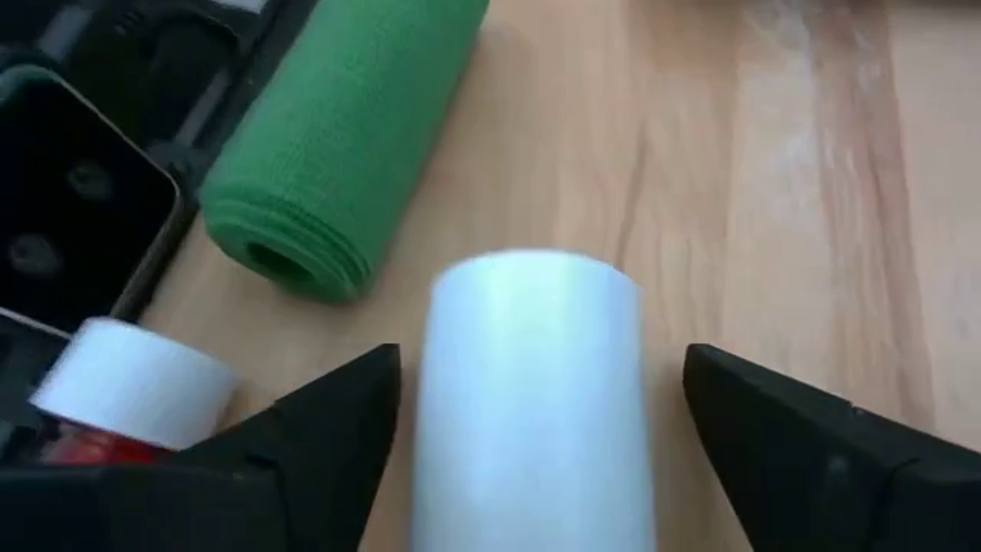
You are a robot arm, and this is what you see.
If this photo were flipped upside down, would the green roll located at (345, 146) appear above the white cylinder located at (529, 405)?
no
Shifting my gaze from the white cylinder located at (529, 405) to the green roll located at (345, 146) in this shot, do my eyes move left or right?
left
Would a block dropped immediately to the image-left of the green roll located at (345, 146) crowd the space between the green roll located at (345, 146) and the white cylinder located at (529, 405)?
no
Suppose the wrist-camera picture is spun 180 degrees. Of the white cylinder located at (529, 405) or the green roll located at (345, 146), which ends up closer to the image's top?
the white cylinder
